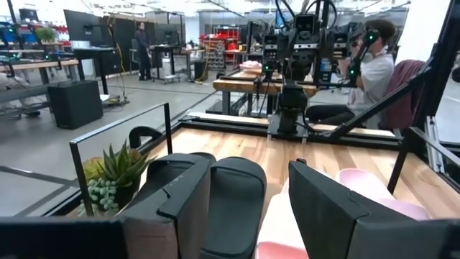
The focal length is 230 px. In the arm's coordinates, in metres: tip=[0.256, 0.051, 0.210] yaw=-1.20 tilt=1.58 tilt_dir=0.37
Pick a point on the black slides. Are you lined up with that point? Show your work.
Black slides: pixel (233, 190)
Going straight down, the gripper lands: below the picture
Gap right in the picture ~ -0.005 m
Gap up in the picture ~ 0.217 m
Picture right, in the arm's axes = (cos(yaw), sin(yaw)) = (cos(-1.20), sin(-1.20)) = (0.362, -0.932)
Picture up, in the arm's axes = (-sin(yaw), cos(yaw)) = (0.932, 0.362)
Move = gap right * picture right + gap up * picture up = -0.005 * (0.362, -0.932) + 0.217 * (0.932, 0.362) = (0.200, 0.083) m
Target = tip + move = (0.256, 0.051) + (0.200, 0.083) = (0.456, 0.134) m
Length of the move = sqrt(0.200**2 + 0.083**2) = 0.217 m
Lined up (within 0.02 m)? 0.217 >= 0.02, so no
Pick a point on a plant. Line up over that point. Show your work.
Plant: pixel (109, 176)
Going straight down, the gripper lands: below the picture
Gap right in the picture ~ -0.210 m
Gap up in the picture ~ 0.238 m
Picture right, in the arm's axes = (cos(yaw), sin(yaw)) = (cos(-1.20), sin(-1.20)) = (0.362, -0.932)
Picture up, in the arm's axes = (-sin(yaw), cos(yaw)) = (0.932, 0.362)
Move = gap right * picture right + gap up * picture up = -0.210 * (0.362, -0.932) + 0.238 * (0.932, 0.362) = (0.146, 0.282) m
Target = tip + move = (0.256, 0.051) + (0.146, 0.282) = (0.402, 0.333) m
Length of the move = sqrt(0.146**2 + 0.282**2) = 0.318 m
Lined up before the move (within 0.02 m)? 0.318 >= 0.02, so no
